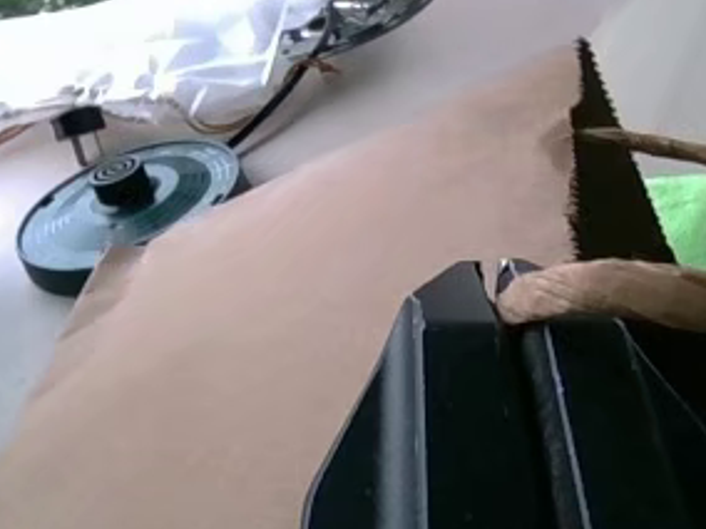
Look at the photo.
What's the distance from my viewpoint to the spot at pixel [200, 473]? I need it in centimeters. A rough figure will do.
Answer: About 15 centimeters.
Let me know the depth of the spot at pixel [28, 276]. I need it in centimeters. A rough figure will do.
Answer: About 49 centimeters.
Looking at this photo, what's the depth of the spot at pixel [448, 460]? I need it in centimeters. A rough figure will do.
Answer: About 6 centimeters.
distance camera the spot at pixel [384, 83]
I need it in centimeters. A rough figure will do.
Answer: About 57 centimeters.
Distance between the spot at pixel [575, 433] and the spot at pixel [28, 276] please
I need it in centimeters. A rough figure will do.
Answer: About 45 centimeters.
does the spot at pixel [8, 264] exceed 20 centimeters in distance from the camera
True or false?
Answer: True.
